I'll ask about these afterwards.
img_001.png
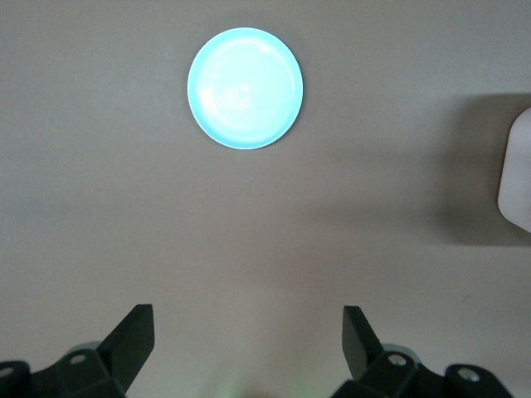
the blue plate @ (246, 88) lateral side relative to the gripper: left
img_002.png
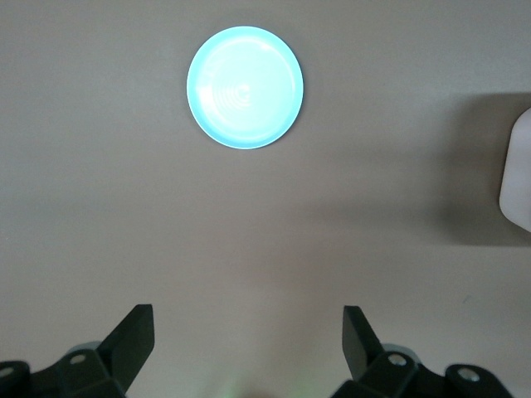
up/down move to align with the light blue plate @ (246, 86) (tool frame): up by 21.8 centimetres
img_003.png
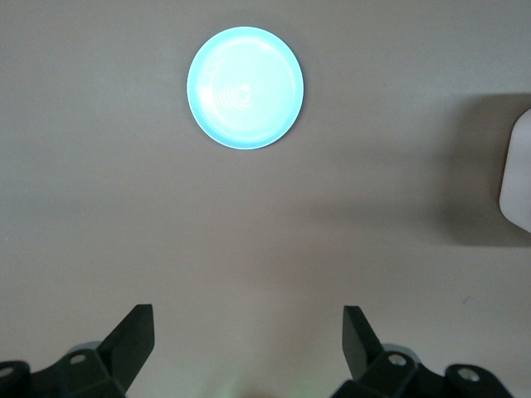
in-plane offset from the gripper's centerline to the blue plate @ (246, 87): left by 2.6 centimetres; up by 21.7 centimetres
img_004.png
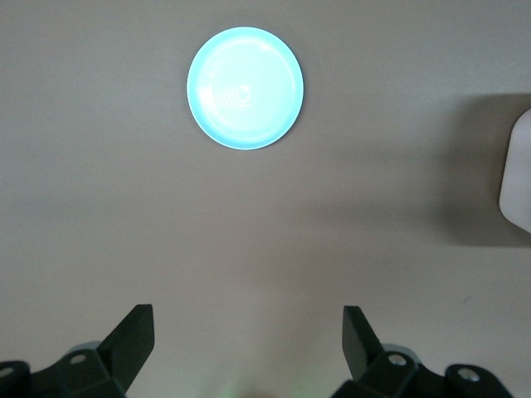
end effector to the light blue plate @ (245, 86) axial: 37.7 centimetres
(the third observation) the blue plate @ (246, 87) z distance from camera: 52.1 centimetres
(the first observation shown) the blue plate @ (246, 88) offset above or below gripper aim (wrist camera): up by 21.5 centimetres
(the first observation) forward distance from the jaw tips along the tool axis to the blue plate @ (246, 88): 38.1 centimetres
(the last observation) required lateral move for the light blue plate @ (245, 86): left
